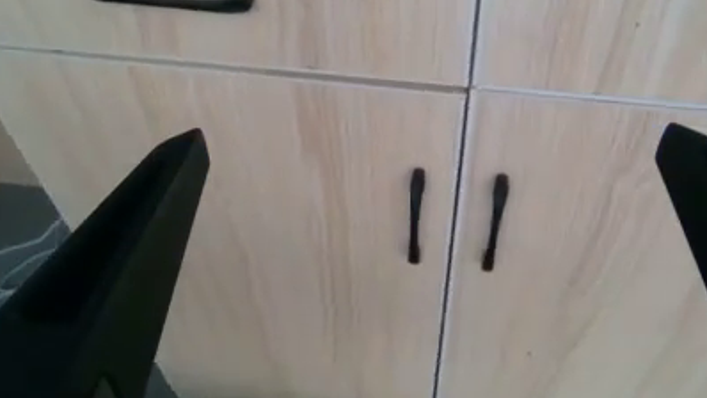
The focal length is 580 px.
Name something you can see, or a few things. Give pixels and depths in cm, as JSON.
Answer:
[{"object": "cupboard doors", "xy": [272, 260], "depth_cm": 58.8}]

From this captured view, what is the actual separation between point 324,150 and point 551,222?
19.5cm

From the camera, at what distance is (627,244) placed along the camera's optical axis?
1.574ft

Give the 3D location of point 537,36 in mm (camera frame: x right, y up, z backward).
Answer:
(109, 96, -334)

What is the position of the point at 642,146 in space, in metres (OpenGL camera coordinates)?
(0.202, 0.036, -0.391)

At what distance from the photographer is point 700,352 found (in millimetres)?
608

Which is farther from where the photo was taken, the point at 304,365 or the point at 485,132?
the point at 304,365

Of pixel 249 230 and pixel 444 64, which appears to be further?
pixel 249 230

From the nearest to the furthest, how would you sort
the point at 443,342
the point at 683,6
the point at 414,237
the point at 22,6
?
the point at 683,6 → the point at 22,6 → the point at 414,237 → the point at 443,342

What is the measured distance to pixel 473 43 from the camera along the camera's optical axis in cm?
34.7

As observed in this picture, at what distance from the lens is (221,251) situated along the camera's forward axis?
59.4 centimetres

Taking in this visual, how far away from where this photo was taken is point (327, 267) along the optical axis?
58.2 centimetres

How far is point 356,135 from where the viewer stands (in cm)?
42.7

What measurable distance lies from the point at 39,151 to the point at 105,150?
0.07 meters

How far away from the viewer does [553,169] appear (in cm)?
42.1

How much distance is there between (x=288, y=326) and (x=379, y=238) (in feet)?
0.77

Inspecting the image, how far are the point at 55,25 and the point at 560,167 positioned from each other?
364 millimetres

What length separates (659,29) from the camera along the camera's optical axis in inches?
12.47
